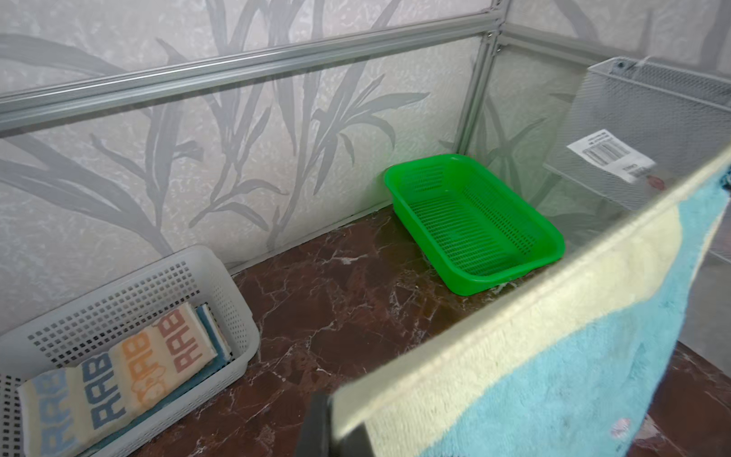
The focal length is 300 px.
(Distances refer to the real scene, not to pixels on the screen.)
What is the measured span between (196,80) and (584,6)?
717 mm

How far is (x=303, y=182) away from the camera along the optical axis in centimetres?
69.3

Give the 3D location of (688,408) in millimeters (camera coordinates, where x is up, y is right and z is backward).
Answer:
(-276, 522, -539)

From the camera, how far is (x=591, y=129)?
59.8cm

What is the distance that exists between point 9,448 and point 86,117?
0.428 m

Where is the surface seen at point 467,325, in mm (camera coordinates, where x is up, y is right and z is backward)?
(-31, 34, -107)

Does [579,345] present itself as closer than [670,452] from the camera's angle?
Yes

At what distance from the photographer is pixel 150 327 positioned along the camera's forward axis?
512 millimetres

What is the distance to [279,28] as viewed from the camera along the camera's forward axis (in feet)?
1.617

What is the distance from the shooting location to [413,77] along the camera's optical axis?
719 mm

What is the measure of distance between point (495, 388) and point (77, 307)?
641 millimetres

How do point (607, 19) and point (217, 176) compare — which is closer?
point (217, 176)

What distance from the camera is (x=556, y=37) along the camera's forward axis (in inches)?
26.54

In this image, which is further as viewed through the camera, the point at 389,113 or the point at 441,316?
the point at 389,113

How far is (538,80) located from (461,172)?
0.247 m

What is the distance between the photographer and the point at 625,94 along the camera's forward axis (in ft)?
1.785

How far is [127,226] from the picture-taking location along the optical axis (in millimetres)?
507

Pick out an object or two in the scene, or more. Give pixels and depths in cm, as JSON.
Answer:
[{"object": "white basket", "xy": [206, 269], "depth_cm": 56.8}, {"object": "green basket", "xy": [549, 245], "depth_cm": 66.9}, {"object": "folded striped towel", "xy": [117, 381], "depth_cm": 44.8}]
